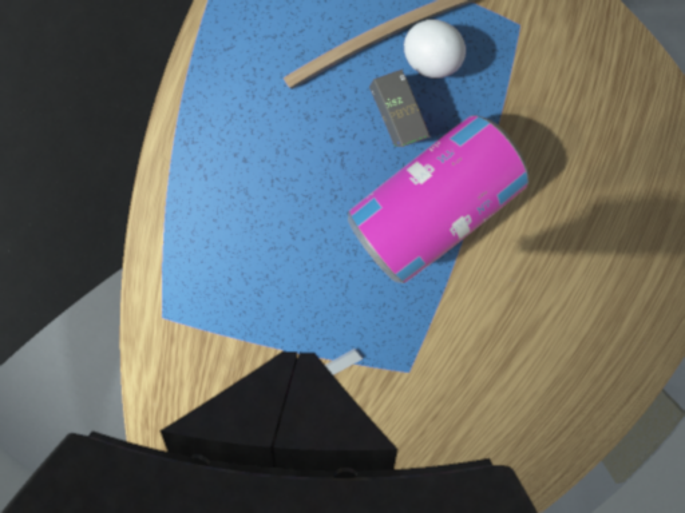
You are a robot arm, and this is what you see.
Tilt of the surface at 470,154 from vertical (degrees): 54
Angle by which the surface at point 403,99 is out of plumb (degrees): 90
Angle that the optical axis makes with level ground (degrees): 70
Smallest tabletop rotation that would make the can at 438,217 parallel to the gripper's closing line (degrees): 42
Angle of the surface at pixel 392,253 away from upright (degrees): 88
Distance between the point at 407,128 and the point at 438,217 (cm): 6.4
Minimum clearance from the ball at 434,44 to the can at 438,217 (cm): 3.4
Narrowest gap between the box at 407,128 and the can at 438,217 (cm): 0.6
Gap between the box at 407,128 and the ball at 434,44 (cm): 1.2
